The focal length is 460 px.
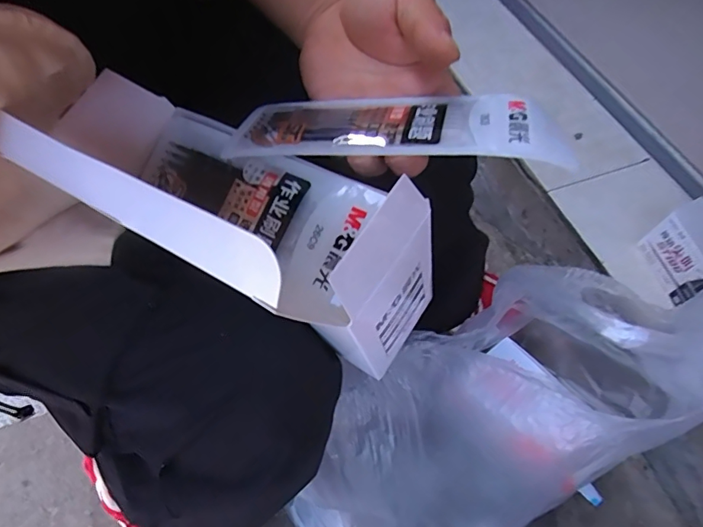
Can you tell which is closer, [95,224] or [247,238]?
[247,238]

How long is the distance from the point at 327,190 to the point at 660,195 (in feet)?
2.007

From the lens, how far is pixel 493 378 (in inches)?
16.09

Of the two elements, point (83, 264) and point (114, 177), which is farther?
point (83, 264)

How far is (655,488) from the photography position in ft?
2.040

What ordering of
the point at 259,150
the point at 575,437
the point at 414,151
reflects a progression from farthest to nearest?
the point at 575,437 → the point at 259,150 → the point at 414,151

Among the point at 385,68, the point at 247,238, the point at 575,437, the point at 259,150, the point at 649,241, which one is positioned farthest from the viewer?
the point at 649,241

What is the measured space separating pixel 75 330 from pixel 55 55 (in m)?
0.138

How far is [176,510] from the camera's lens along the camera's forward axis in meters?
0.246

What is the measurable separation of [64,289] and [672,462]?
0.693 metres

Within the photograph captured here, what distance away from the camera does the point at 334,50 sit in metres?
0.280

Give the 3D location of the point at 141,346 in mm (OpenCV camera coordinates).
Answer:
(-115, 45, 240)

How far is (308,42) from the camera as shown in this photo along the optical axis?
0.286 meters

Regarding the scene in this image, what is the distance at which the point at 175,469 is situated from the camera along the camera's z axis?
0.817ft

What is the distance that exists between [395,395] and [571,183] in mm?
415

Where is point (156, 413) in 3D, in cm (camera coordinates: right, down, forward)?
(-10.5, 8.0, 23.7)

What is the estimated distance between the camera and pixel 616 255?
605mm

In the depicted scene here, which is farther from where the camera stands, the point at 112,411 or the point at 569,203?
the point at 569,203

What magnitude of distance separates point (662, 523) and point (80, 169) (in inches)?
29.01

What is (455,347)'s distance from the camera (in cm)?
42.8

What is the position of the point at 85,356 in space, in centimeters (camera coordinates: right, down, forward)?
(-14.5, 5.1, 23.7)

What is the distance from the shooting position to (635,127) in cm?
73.9

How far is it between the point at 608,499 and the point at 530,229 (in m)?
0.363
